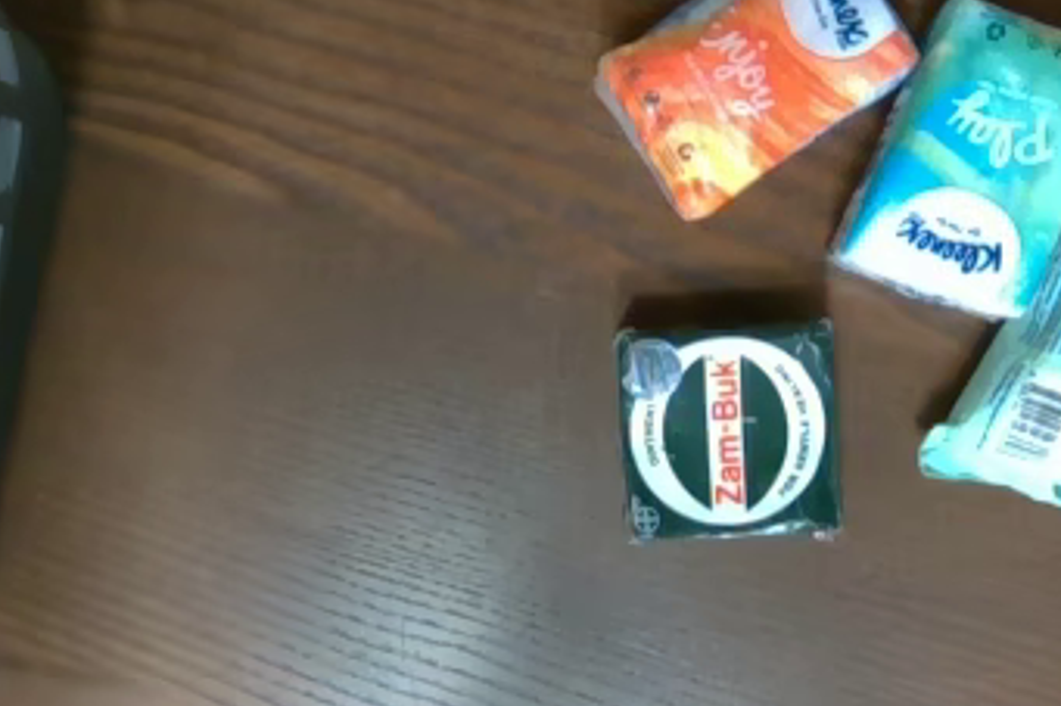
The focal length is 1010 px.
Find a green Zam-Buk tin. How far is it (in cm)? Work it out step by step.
Position in the image: (729, 393)
Edge pixels: (624, 437), (835, 428)
Size in the image = √((835 − 624)² + (437 − 428)²) = 211 px
True size ≈ 6.0 cm
Depth = focal length × true size ÷ size in the image = 1010 × 6.0 ÷ 211 = 28.7 cm
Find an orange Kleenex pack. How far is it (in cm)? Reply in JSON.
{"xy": [785, 51], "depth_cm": 26.8}
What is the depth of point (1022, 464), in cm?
28.2
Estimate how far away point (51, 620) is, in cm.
37.0
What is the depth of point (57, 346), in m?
0.35
